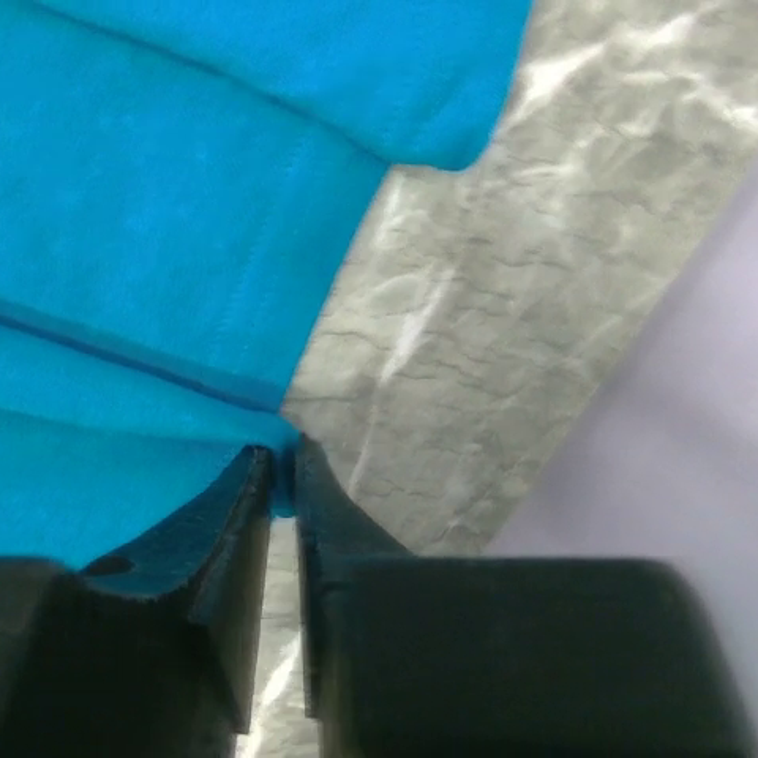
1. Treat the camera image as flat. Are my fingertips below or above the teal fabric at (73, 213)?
Below
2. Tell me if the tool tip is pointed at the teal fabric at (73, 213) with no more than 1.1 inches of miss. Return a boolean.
False
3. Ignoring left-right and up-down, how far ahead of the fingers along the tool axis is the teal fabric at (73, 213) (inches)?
1.1
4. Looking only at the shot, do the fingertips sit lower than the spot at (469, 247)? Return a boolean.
True
